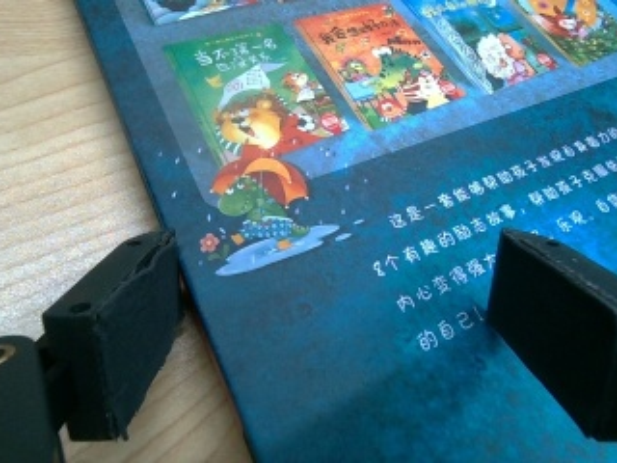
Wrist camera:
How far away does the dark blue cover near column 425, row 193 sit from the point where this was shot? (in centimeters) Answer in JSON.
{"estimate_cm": 11.5}
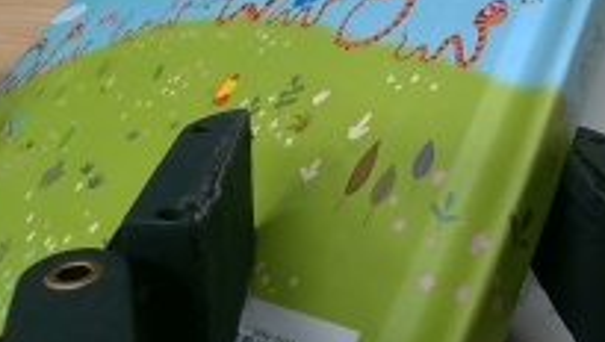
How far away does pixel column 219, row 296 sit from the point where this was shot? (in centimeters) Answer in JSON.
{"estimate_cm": 8.2}
